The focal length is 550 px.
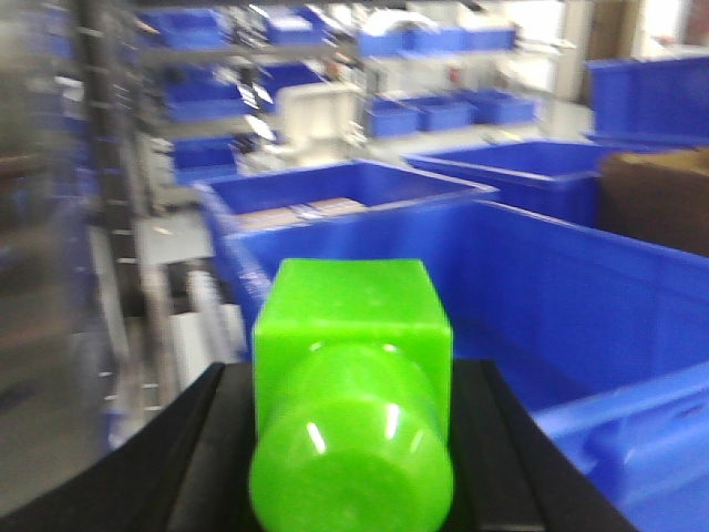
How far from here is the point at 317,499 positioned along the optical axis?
7.7 cm

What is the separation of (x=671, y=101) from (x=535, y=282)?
0.721 m

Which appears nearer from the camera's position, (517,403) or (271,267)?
(517,403)

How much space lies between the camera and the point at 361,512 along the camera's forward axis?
3.05 inches

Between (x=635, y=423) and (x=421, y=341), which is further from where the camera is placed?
(x=635, y=423)

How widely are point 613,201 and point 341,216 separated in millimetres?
372

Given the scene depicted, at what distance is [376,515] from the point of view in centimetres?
7.8

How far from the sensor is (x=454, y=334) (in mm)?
666

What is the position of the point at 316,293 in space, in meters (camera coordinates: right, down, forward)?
(-0.004, 0.010, 0.104)

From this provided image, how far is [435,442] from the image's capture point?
7.9cm

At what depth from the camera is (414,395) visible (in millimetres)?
84

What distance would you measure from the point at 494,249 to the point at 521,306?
75mm

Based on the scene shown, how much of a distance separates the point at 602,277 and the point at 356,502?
486 millimetres

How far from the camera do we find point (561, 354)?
56.5 centimetres

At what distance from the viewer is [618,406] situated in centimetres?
24.6

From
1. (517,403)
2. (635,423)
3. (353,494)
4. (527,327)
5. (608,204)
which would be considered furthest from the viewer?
(608,204)

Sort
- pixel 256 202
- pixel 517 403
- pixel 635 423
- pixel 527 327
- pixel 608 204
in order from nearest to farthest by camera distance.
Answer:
pixel 517 403, pixel 635 423, pixel 527 327, pixel 608 204, pixel 256 202

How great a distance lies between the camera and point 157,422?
0.092 meters

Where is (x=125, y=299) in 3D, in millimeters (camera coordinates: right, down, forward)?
(-322, 87, 836)

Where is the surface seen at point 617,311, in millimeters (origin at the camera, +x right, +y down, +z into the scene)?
(247, 62, 489)

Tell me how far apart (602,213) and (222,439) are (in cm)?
76.4

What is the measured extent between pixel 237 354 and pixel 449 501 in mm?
686
